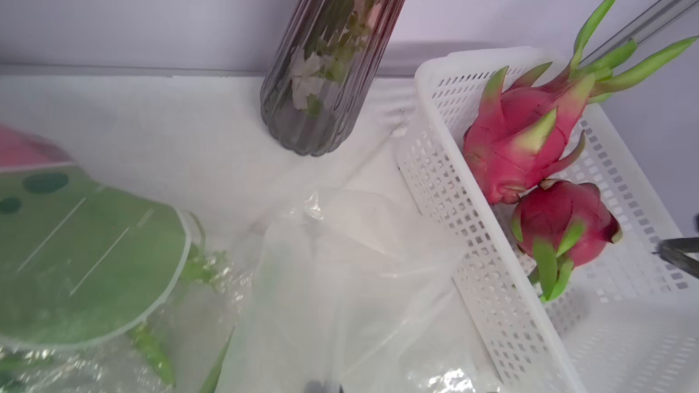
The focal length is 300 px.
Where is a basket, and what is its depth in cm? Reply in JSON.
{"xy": [611, 356], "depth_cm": 32.9}
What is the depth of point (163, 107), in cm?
29.1
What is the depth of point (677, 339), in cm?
31.8
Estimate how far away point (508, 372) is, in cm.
28.9
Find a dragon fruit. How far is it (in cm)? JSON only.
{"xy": [563, 225], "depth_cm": 29.8}
